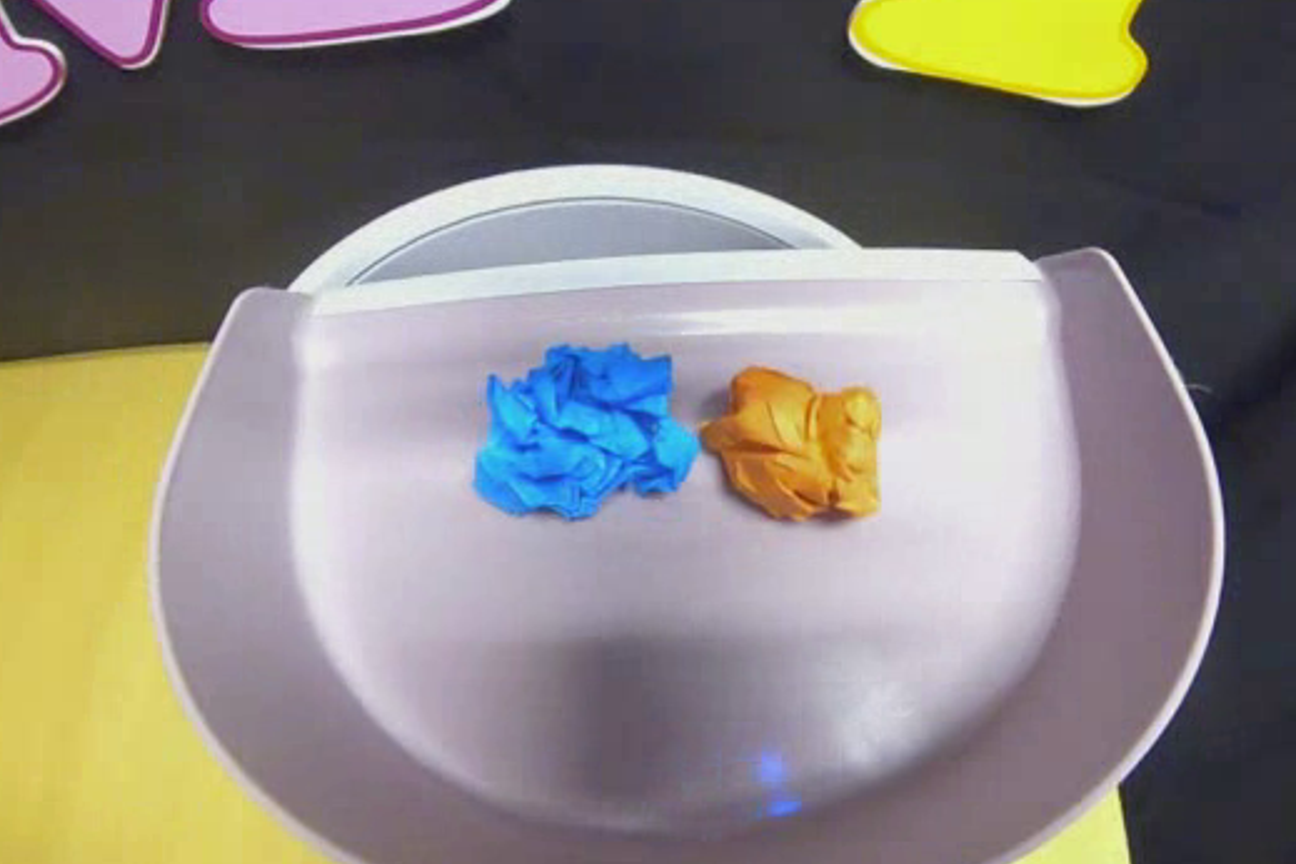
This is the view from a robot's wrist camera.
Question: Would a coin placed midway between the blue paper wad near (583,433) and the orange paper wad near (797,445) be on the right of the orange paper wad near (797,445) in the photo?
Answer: No.

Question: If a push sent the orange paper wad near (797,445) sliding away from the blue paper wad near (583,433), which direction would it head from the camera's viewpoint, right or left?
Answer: Right.

